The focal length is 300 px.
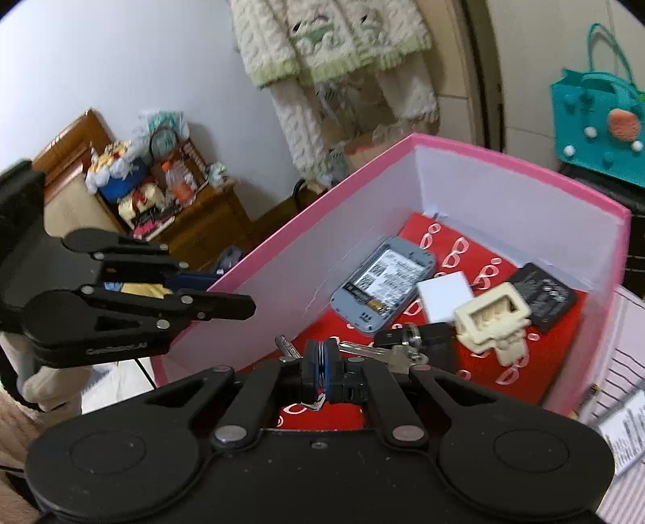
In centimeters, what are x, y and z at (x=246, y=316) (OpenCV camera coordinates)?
(-5.0, 2.5, 20.3)

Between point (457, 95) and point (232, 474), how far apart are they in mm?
1184

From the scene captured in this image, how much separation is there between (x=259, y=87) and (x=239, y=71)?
2.156ft

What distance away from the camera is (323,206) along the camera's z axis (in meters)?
0.231

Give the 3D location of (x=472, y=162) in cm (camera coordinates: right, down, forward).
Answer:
(13.2, -10.1, 21.9)

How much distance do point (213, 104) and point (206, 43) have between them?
30.9cm

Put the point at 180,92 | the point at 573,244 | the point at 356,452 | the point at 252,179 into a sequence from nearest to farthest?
1. the point at 356,452
2. the point at 573,244
3. the point at 180,92
4. the point at 252,179

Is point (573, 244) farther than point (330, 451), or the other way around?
point (573, 244)

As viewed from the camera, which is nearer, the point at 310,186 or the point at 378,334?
the point at 378,334

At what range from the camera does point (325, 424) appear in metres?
0.203

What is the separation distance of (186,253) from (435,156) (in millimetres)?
988

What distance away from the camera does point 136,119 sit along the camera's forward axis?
0.977 metres

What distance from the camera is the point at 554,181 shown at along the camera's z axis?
16.3 cm

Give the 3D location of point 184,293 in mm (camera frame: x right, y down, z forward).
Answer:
(-84, 9, 176)

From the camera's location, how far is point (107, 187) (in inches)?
34.69

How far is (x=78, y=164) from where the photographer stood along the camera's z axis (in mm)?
862

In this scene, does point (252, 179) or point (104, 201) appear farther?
point (252, 179)

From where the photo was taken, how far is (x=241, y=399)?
0.070m

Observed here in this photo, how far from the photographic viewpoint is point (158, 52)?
0.864 m

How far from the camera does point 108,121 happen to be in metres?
0.910

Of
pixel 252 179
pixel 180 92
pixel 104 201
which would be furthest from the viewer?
pixel 252 179

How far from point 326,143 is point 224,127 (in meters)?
0.633

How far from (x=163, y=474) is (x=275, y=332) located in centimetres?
22.0
